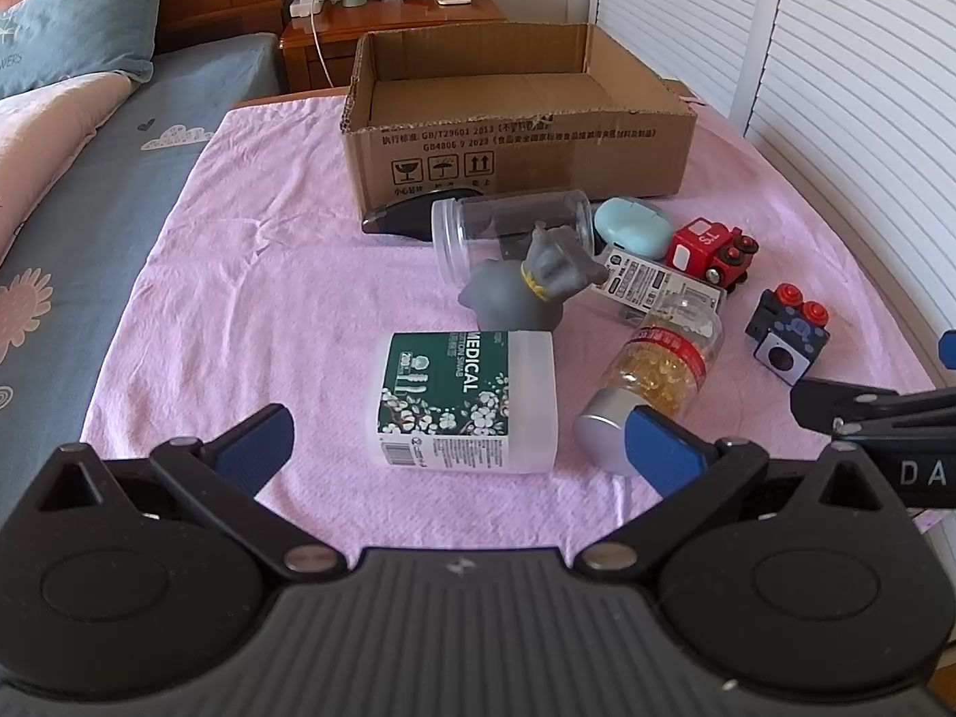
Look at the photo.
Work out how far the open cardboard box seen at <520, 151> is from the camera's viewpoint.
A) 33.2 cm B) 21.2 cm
A)
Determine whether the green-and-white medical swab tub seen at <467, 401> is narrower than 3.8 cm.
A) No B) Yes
A)
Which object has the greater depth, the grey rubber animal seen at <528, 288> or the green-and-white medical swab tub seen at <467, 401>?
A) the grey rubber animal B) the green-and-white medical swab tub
A)
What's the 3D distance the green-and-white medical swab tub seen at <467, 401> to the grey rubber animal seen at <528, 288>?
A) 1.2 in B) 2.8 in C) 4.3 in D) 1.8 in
B)
